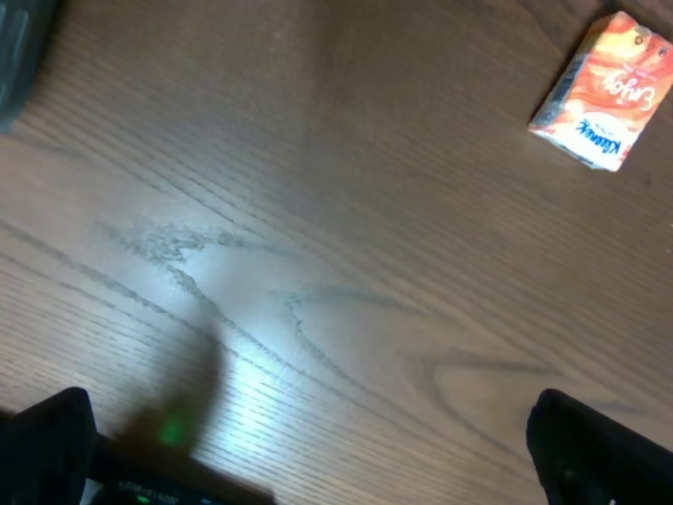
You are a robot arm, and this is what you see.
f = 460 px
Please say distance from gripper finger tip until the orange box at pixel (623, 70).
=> 10.7 inches
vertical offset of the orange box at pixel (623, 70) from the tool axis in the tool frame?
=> up 2.1 inches
